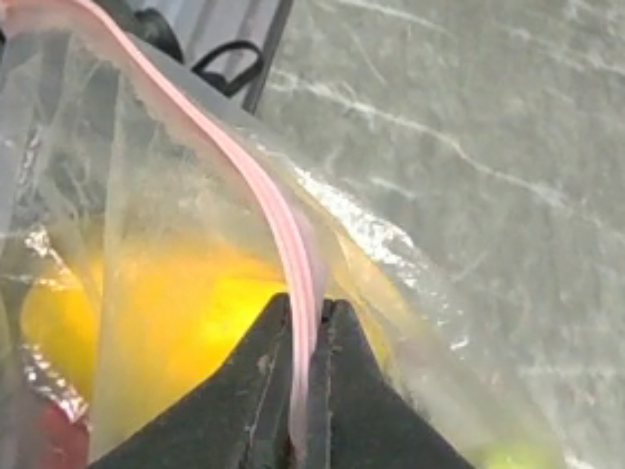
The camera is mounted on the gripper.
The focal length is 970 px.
> Pixel <507, 92> — depth? (in millimeters) No need to be exact.
The camera is 561 mm from pixel <507, 92>.
> At what distance from the camera does pixel <244, 23> appear? (in millimeters) No need to be exact.
Close to 616 mm.
> Depth reading at pixel <476, 52>? (in millimeters) No need to be exact.
It's roughly 584 mm from the lens.
> Length of the straight line joining pixel <492, 237> and pixel <387, 130>? (in millimeters) No need to be exact.
Straight line: 95 mm.
> Please report the distance between the lens and pixel <585, 231>. (in millimeters) No need to be exact.
About 499 mm.
> Pixel <476, 52> to pixel <518, 329>, how far? (in millimeters) No need to be exact.
Roughly 194 mm in a straight line.
> Camera-to-pixel <387, 130> range? (in millimeters) No need to be exact.
Pixel <387, 130> sits about 554 mm away.
> What distance is pixel <518, 329> from the camera at? (in millimeters) No need to be exact.
Roughly 470 mm.
